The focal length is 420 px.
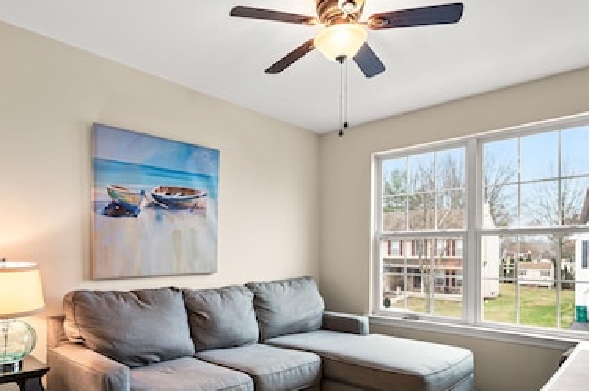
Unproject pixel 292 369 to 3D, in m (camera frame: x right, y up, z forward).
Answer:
(-0.02, -1.14, 2.57)

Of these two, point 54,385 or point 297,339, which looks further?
point 297,339

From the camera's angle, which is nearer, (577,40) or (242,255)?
(577,40)

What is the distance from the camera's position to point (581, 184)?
3147 millimetres

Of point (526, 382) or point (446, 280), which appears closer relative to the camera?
point (526, 382)

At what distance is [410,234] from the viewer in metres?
3.91

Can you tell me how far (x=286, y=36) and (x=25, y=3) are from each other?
4.67ft

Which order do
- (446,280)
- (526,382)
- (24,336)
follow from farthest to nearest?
(446,280)
(526,382)
(24,336)

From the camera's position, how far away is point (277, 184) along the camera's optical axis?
4.07 metres

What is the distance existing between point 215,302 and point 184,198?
0.83 meters

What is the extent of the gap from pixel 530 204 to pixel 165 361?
9.62ft

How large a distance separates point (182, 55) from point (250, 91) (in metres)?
0.73

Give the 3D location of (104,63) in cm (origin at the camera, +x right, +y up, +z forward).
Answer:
(-129, 87, 286)

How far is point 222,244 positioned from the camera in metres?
3.46

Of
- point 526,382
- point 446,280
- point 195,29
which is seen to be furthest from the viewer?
point 446,280

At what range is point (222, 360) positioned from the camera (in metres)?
2.56

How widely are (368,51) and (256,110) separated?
1.82 meters

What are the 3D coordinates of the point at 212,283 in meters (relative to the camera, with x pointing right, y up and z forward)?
(-0.69, -0.75, 3.36)

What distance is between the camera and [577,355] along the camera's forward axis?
6.39ft

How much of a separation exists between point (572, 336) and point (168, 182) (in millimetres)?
3108

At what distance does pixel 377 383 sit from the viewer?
2.56 metres

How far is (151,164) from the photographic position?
118 inches

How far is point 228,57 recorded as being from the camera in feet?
9.44
